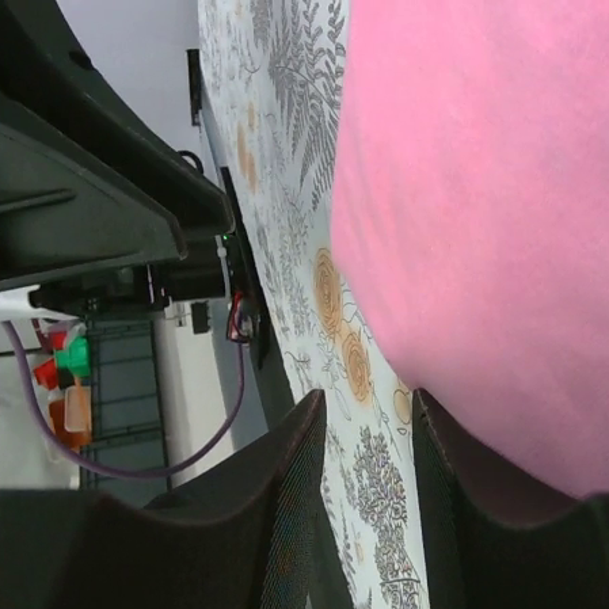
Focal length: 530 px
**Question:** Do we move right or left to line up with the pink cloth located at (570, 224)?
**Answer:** right

